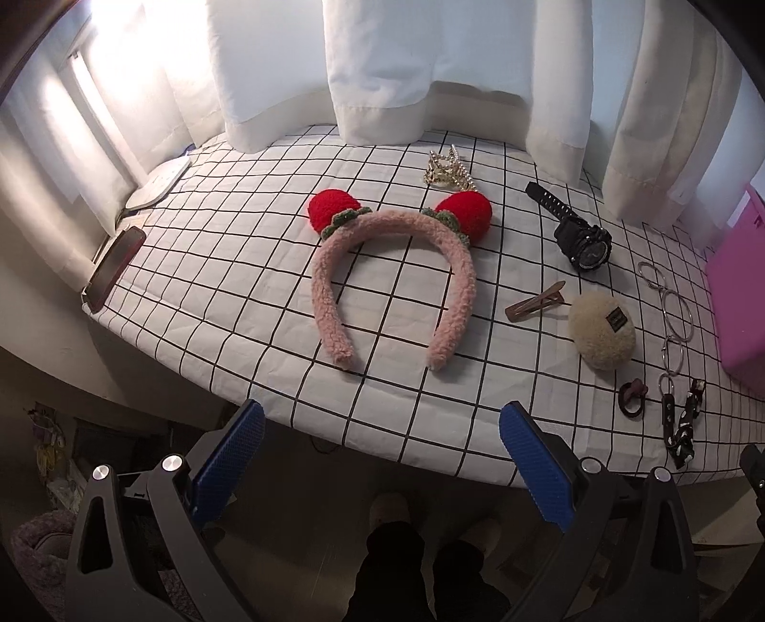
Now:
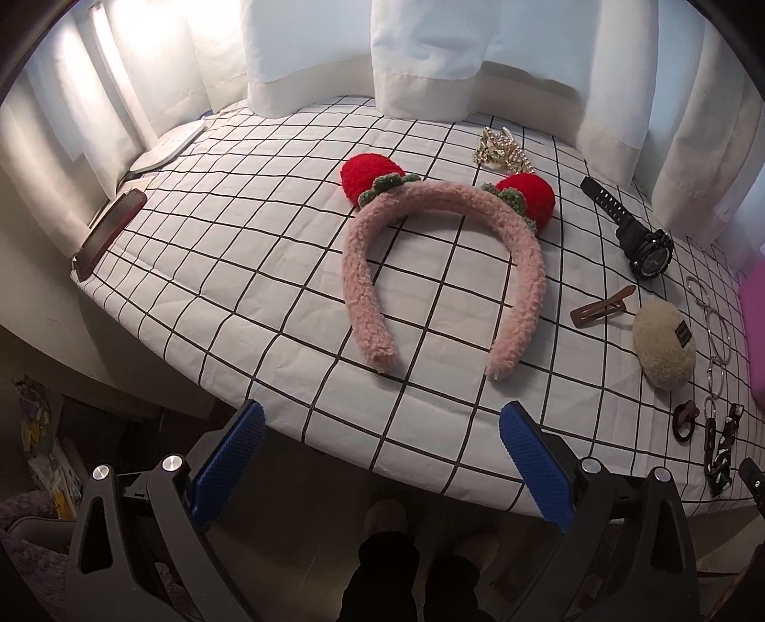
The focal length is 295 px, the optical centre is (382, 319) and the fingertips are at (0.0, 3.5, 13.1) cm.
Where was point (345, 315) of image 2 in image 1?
[316, 328]
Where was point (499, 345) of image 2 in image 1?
[433, 342]
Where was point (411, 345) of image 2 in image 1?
[368, 347]
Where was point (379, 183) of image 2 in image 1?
[336, 219]
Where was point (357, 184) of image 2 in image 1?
[321, 220]
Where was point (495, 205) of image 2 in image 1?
[432, 226]
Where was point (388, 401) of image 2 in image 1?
[351, 390]
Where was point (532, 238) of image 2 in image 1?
[465, 251]
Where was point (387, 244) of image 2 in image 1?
[348, 268]
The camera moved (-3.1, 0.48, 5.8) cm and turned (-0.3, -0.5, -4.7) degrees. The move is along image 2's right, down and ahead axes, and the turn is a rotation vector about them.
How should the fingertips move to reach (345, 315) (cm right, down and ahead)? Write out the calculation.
Same point in image 1: (316, 328)
Lens distortion: small
Without the rotation = (316, 328) rotated by (0.3, 0.5, 4.7) degrees = (318, 321)
Parallax in x = 318 - 345 = -27 px
Pixels from centre = 318 - 382 = -64 px
Depth = (focal length * move right - pixels from centre * move ahead) / parallax = (295 * (-3.1) - (-64) * 5.8) / (-27) = (-914.5 - (-371.2)) / (-27) = -543.3 / (-27) = 20.1 cm
Right of the camera = (x - centre x) * depth / focal length = (345 - 382) * 20.1 / 295 = -2.5 cm
Down from the camera = (y - centre y) * depth / focal length = (315 - 319) * 20.1 / 295 = -0.3 cm
Offset = (right, down, depth) - fingertips = (-2.5, -0.3, 20.1) - (0.0, 3.5, 13.1) = (-2.5, -3.8, 7.0) cm
Between the fingers? no
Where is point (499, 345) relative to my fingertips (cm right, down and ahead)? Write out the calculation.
Same point in image 1: (433, 342)
Lens distortion: too large to triangulate
Estimated depth ≈ 16.9 cm
Right of the camera ≈ 7.1 cm
Down from the camera ≈ 1.6 cm
Offset = (right, down, depth) - fingertips = (7.1, 1.6, 16.9) - (0.0, 3.5, 13.1) = (7.1, -1.9, 3.8) cm
Between the fingers? no
